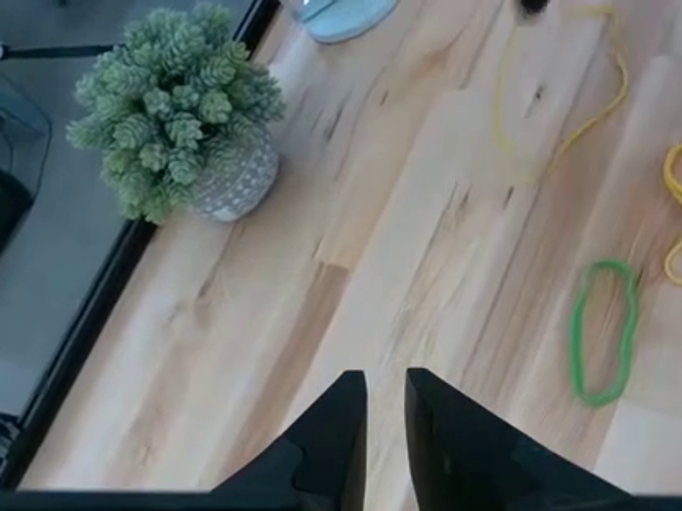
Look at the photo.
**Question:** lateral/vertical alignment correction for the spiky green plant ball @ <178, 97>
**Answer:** left 11.6cm and up 6.2cm

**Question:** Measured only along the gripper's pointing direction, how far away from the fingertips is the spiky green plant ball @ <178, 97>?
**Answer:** about 26.9cm

